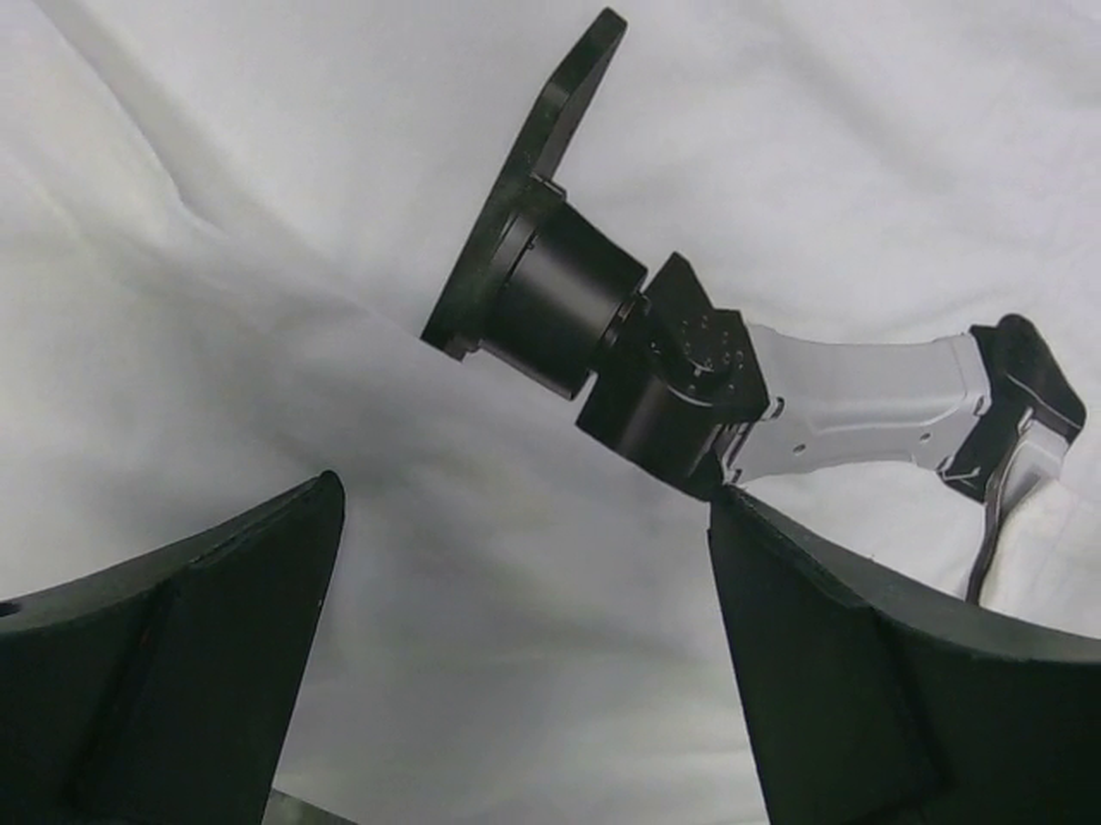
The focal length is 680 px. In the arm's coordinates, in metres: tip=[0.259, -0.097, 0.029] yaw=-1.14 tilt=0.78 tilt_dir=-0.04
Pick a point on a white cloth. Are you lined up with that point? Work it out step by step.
White cloth: pixel (246, 181)
Spot straight below the gripper: (492, 474)
Offset right in the picture: about -0.051 m
Offset up in the picture: about 0.066 m
Picture right, in the arm's axes = (cos(yaw), sin(yaw)) = (cos(-1.14), sin(-1.14)) = (0.418, -0.909)
Picture up, in the arm's axes = (-sin(yaw), cos(yaw)) = (0.909, 0.418)
Move = offset right * picture right + offset up * picture up = -0.051 * (0.418, -0.909) + 0.066 * (0.909, 0.418) = (0.039, 0.074) m
Goal = tip + move = (0.259, -0.097) + (0.039, 0.074) = (0.298, -0.023) m
Length of the move = sqrt(0.039^2 + 0.074^2) = 0.084 m
Lined up (within 0.02 m)? 0.084 >= 0.02, so no
